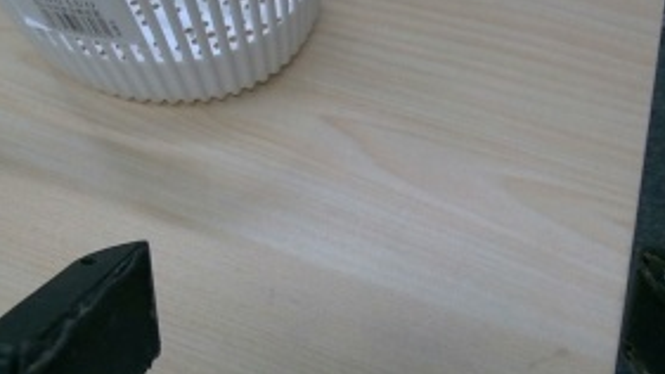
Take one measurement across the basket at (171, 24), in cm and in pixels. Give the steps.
Physical span: about 12.8 cm
Edges: (17, 24), (311, 24)
Span in the image = 311 - 17 = 294 px
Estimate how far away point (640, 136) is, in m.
0.243
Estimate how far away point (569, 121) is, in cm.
24.7
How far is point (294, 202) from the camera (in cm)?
22.7
